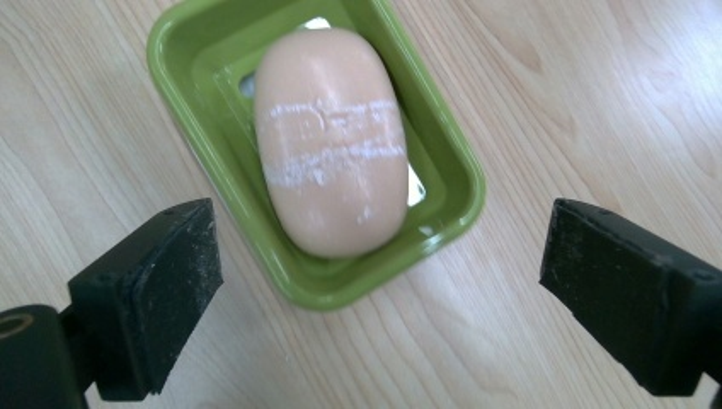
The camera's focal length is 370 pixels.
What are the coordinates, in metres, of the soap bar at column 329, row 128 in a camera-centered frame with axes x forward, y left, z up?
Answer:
(0.126, 0.010, 0.026)
